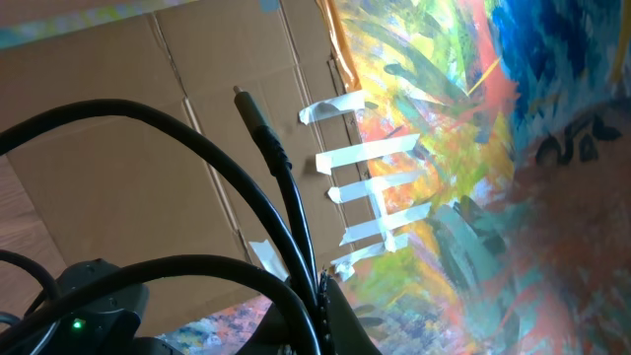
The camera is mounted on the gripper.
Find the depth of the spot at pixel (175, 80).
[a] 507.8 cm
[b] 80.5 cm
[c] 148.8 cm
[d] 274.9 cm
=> b
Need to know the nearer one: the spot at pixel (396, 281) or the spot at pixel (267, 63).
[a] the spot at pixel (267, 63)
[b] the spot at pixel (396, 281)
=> a
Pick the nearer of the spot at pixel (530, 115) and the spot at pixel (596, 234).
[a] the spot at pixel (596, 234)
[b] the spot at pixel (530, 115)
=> b
